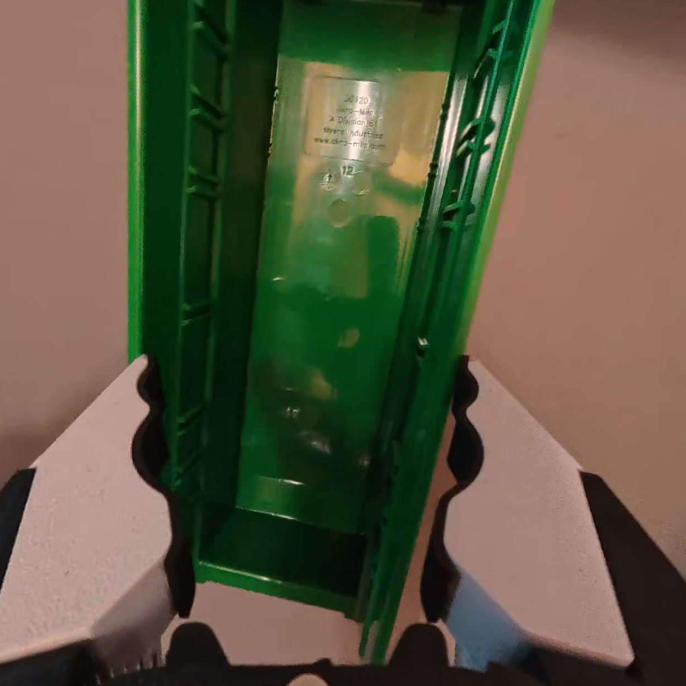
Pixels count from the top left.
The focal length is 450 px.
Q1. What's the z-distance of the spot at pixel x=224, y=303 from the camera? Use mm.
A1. The depth is 201 mm.

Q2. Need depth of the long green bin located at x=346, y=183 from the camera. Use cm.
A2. It's roughly 22.1 cm from the lens.

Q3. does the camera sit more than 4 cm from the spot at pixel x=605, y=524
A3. yep

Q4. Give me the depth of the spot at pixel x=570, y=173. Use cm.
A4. Estimated at 24.1 cm.

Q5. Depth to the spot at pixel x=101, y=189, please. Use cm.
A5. 26.1 cm from the camera.

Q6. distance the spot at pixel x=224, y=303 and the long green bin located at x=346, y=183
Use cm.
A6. It comes to 8.1 cm.

